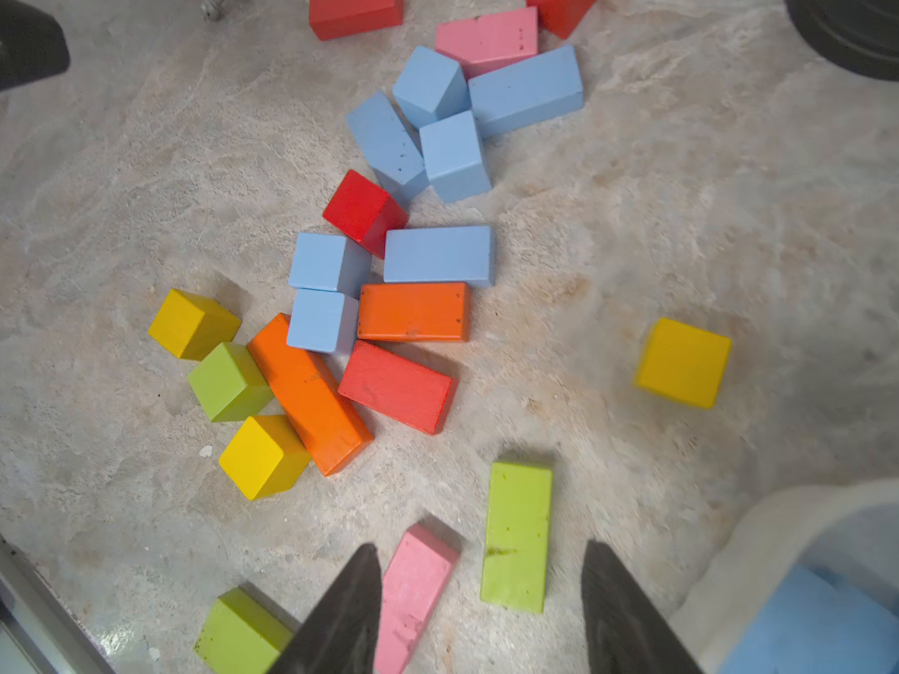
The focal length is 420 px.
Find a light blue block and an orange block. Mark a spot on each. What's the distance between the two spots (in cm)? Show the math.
Light blue block: pixel (525, 93), depth ≈ 23.7 cm
Orange block: pixel (322, 415), depth ≈ 23.5 cm
Difference across the image ≈ 20.4 cm
Depth difference = 23.7 - 23.5 = 0.2 cm
Total distance = √(difference across the image² + depth difference²) = √(20.4² + 0.2²) = 20.4 cm
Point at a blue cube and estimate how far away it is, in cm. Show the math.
Position in the image: (430, 88)
Edge pixels: (414, 49), (442, 118)
Span in the image = √((442 - 414)² + (118 - 49)²) = 74 px
True span ≈ 4.2 cm
Depth = focal length · true span / span in the image = 420 · 4.2 / 74 = 23.8 cm
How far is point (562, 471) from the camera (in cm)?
21.5
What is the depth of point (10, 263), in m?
0.335
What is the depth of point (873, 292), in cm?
19.6
